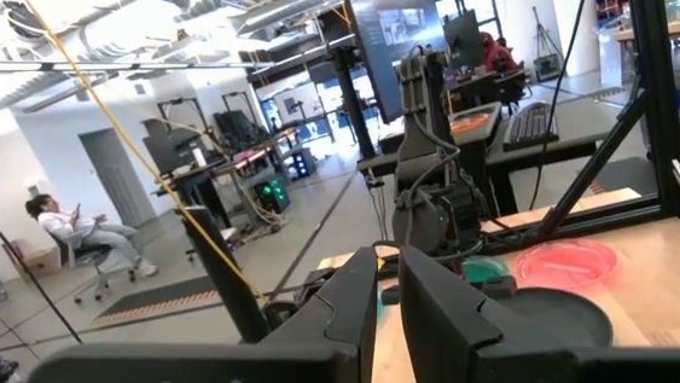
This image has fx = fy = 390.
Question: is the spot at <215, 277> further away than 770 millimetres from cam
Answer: Yes.

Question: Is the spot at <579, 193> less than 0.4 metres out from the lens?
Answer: No.

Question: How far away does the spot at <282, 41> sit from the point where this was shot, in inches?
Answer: 234.6 inches.

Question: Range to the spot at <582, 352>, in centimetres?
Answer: 3.6 centimetres.

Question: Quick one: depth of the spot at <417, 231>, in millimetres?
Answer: 464 millimetres.

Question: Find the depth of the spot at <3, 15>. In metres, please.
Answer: 4.075 metres.

